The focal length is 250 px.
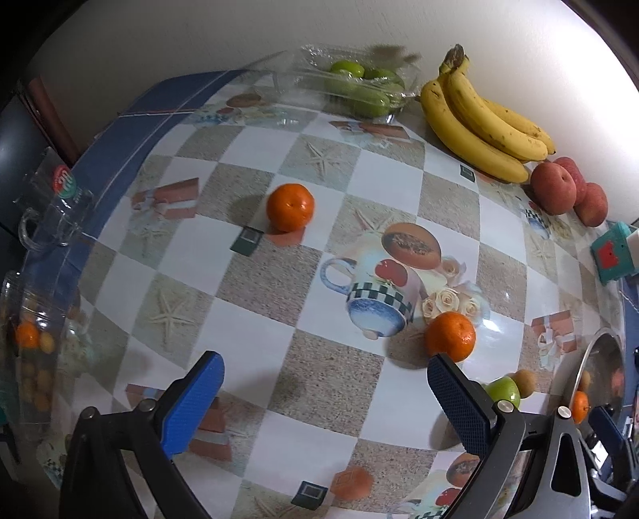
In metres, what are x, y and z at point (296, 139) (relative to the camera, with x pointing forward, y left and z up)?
(0.224, 0.028, 0.147)

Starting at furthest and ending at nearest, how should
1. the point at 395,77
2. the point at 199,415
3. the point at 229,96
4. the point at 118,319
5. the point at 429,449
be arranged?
the point at 229,96 → the point at 395,77 → the point at 118,319 → the point at 429,449 → the point at 199,415

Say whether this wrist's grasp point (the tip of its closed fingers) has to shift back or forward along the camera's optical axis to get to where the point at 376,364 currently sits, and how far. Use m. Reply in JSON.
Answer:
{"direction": "forward", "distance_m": 0.031}

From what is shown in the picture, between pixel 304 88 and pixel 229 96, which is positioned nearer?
pixel 304 88

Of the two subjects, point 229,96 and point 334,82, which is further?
point 229,96

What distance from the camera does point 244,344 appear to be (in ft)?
0.534

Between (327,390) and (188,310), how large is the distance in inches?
4.70

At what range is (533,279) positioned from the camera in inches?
7.29

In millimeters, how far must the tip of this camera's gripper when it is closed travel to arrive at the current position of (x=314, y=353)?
36

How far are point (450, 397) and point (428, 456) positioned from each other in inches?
4.08

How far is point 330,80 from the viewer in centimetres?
21.1

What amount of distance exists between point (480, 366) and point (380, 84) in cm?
30.4

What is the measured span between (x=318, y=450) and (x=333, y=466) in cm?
1.8

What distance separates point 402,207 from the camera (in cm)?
20.3

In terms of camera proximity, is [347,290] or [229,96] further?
[229,96]

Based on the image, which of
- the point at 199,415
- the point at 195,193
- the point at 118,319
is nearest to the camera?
the point at 199,415

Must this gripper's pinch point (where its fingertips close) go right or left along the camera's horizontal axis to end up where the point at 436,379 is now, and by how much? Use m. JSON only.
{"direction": "right", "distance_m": 0.052}

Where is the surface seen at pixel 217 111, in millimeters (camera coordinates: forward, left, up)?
(251, 144, 231)

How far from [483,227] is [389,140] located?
0.136 meters

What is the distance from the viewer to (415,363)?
0.533 feet

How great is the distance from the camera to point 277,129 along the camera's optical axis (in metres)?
0.230

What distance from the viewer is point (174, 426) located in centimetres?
5.9

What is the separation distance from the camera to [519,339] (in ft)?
0.549

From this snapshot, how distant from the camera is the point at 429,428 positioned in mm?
146

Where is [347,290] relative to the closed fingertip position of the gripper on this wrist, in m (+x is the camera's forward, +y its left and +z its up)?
(0.048, -0.017, 0.028)

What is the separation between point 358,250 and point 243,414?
14.9 cm

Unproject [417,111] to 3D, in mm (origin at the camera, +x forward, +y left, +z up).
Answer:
(266, -132, 239)
